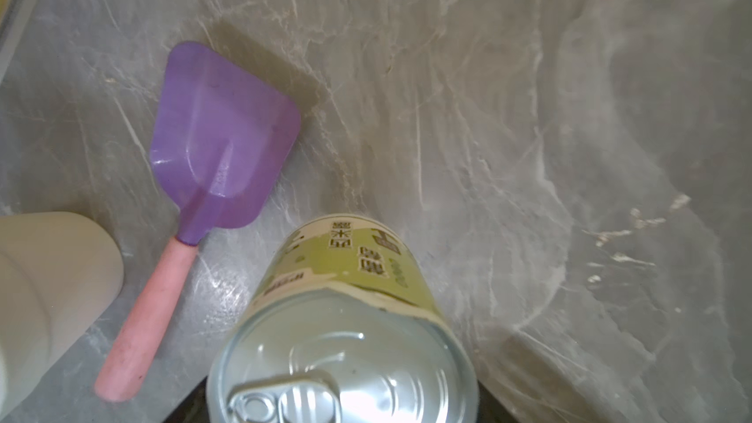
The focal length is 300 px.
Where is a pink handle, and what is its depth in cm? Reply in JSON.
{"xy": [124, 368], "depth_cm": 17.9}
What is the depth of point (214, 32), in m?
0.17
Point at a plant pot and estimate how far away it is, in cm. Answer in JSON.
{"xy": [30, 270], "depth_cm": 13.0}
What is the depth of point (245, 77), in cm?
15.3
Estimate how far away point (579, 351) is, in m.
0.22
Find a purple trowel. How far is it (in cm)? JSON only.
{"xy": [227, 123], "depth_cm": 16.5}
